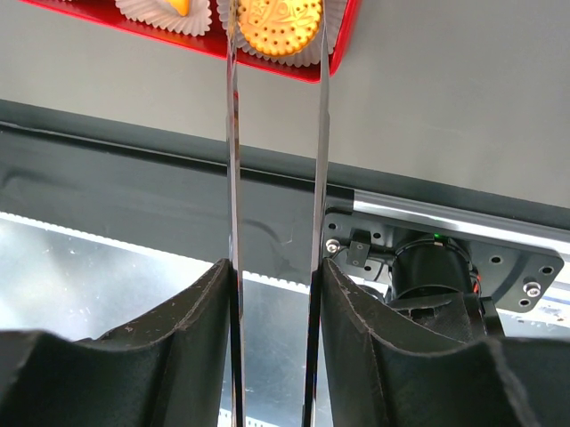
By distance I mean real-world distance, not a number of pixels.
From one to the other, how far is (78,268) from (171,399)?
48.5 cm

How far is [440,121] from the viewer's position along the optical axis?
0.252m

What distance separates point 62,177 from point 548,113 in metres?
0.447

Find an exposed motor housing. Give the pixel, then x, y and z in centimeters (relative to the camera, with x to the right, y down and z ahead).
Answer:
(431, 267), at (11.2, 3.9, 26.5)

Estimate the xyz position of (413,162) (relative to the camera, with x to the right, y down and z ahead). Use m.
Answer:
(0.102, -0.043, 0.276)

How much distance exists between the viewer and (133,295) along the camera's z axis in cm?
47.3

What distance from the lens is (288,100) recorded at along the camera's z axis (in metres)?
0.272

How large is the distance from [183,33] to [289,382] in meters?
0.462

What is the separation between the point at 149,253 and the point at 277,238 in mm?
168

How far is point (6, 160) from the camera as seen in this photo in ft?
1.272

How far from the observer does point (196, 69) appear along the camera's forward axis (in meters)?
0.277

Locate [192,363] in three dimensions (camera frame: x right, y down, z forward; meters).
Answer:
(-0.019, 0.031, 0.073)

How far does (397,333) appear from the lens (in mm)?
72

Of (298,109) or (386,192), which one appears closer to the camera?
(298,109)

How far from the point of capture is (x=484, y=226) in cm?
28.8

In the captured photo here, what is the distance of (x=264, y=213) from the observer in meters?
0.337

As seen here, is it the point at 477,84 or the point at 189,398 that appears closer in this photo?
the point at 189,398

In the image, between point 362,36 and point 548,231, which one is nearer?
point 362,36
